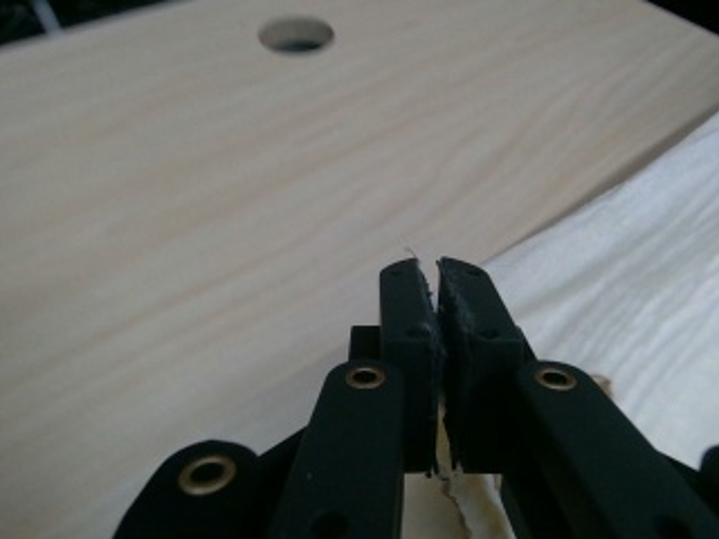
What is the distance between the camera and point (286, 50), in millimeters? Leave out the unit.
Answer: 316
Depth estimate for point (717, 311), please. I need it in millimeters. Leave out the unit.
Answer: 200
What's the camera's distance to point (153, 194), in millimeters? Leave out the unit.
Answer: 237
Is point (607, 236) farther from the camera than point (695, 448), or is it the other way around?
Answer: point (607, 236)
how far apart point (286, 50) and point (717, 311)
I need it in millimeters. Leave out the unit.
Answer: 281
